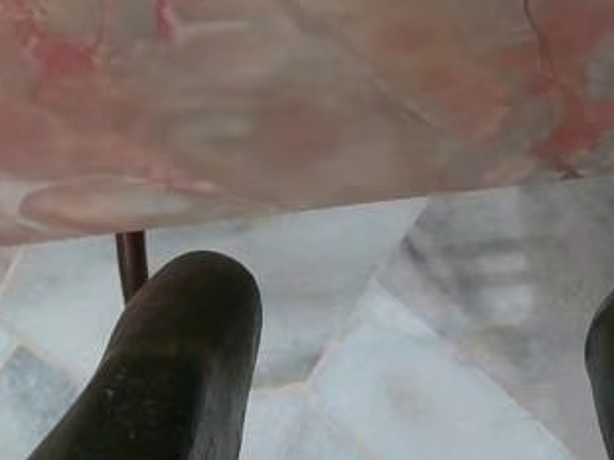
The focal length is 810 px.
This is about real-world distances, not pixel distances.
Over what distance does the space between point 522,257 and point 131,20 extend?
0.471 meters

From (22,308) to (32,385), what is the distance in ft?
0.243

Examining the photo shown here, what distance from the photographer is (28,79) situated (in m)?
0.358

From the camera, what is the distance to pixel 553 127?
0.422 m

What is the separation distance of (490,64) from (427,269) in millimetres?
362

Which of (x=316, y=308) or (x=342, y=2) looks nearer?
(x=342, y=2)

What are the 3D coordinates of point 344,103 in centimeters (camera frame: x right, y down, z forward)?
(1.8, -6.0, 38.7)

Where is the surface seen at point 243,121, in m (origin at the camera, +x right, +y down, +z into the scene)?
(-0.030, -0.052, 0.396)

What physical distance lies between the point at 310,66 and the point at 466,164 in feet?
0.431

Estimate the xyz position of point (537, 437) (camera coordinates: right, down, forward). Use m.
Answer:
(0.193, 0.174, 0.647)

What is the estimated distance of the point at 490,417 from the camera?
65.8 cm

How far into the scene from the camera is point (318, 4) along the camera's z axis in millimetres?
325

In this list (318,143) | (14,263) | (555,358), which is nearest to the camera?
(318,143)

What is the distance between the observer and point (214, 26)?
33.2 centimetres

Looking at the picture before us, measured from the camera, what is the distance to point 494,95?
0.391 metres

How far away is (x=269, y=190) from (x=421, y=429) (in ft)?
0.986

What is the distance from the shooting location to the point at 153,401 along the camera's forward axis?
6.9cm

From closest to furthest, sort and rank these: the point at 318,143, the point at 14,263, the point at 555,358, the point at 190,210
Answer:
the point at 318,143 < the point at 190,210 < the point at 555,358 < the point at 14,263

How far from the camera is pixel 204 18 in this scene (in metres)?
0.328

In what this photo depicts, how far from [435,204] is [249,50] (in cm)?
41.4

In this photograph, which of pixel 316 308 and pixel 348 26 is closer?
pixel 348 26

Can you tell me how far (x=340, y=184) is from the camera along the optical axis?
0.461 metres
